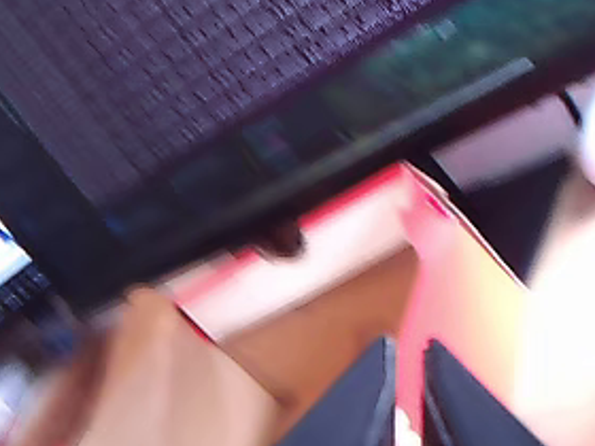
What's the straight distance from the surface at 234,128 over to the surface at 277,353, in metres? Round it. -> ~0.15 m
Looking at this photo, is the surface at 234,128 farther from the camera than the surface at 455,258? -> Yes
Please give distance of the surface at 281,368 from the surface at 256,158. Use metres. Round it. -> ~0.14 m
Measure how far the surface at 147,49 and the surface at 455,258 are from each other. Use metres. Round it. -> ~0.24 m
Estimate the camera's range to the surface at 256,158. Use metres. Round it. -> ~0.61 m
